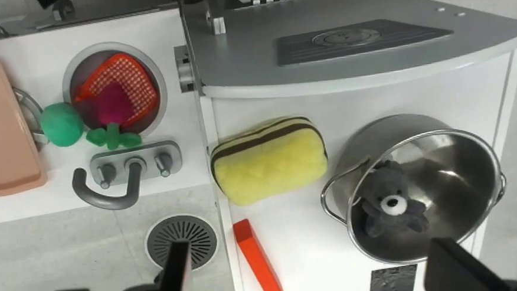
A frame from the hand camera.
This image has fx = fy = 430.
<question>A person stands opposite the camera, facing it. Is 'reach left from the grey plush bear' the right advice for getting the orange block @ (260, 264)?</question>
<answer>no</answer>
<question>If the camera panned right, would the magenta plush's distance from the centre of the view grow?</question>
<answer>yes</answer>
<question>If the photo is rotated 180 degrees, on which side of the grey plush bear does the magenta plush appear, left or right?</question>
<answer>right</answer>
